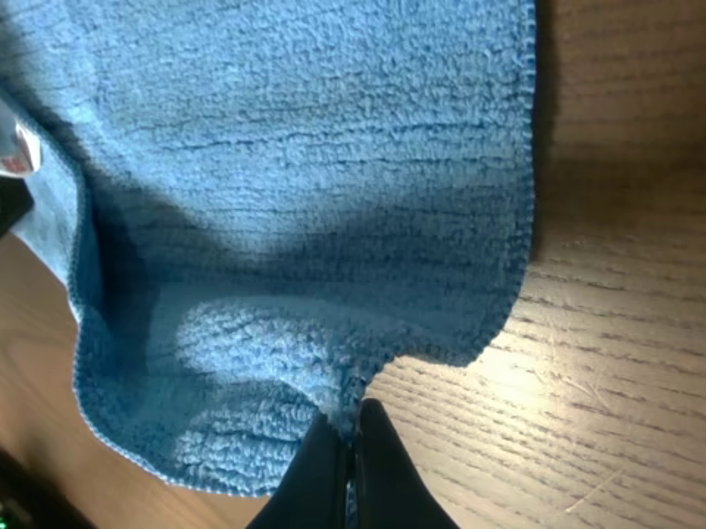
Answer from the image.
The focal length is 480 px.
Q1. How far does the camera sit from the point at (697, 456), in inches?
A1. 4.1 inches

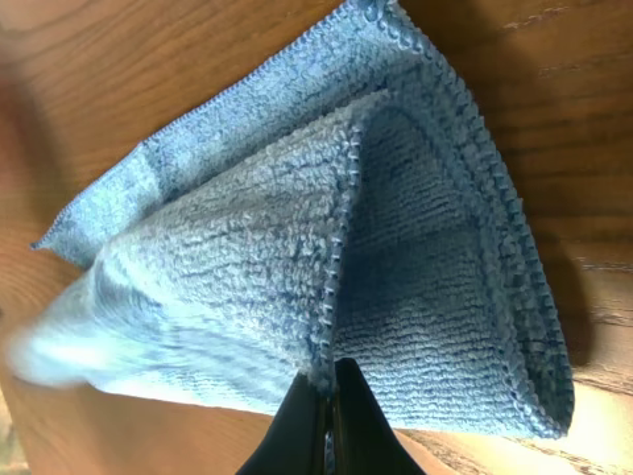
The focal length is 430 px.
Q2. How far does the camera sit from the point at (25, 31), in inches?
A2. 10.8 inches

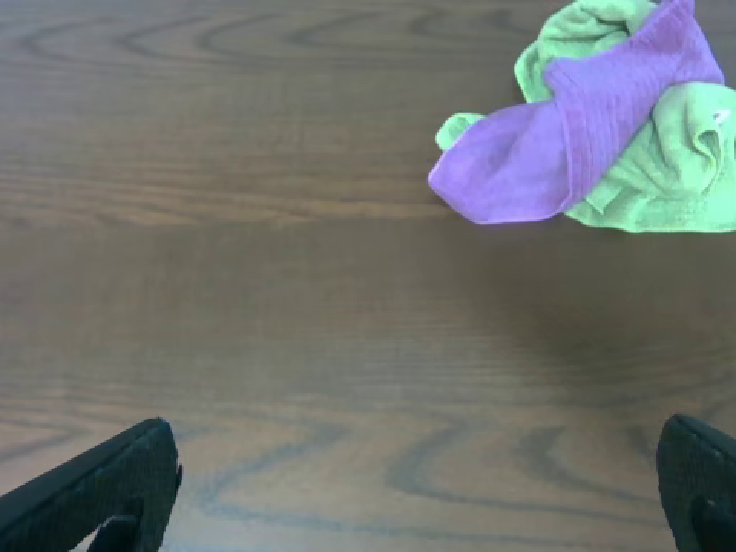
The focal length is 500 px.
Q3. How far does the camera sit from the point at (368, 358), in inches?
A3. 15.3 inches

